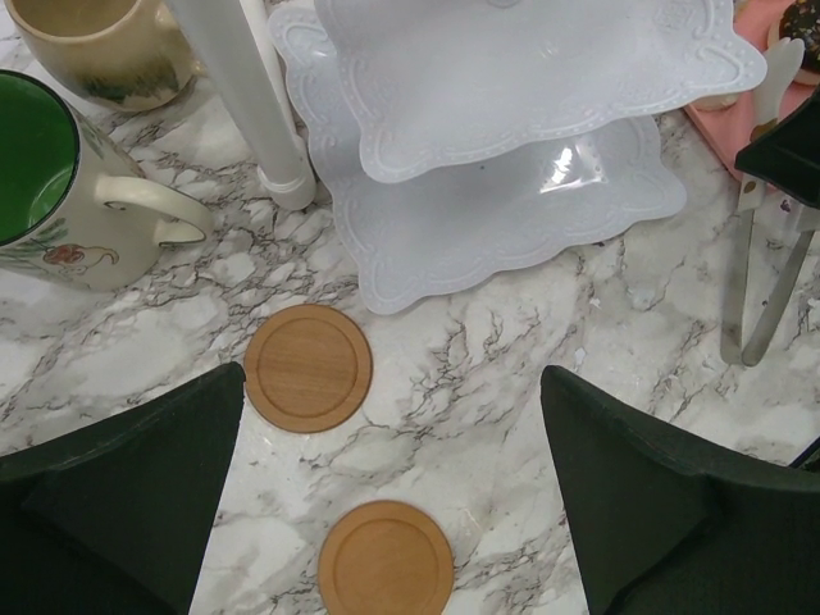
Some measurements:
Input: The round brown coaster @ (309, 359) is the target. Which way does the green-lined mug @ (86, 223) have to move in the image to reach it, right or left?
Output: right
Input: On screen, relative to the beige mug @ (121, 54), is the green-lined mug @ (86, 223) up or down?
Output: down
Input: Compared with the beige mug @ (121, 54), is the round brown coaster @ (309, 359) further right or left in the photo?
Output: right
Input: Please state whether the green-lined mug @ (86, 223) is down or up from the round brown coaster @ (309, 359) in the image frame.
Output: up
